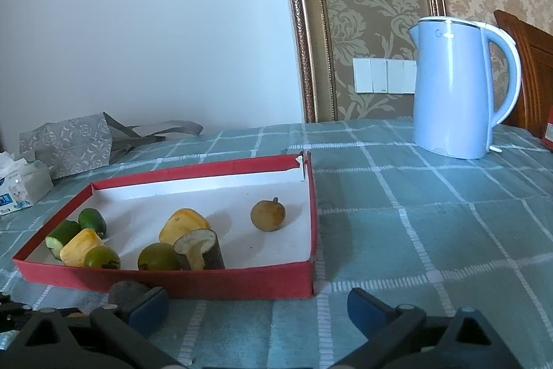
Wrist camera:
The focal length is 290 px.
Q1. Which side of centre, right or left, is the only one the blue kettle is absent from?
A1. Left

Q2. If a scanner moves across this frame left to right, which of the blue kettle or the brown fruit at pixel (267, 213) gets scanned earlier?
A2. The brown fruit

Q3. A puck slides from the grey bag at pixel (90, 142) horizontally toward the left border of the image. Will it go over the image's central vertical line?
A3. No

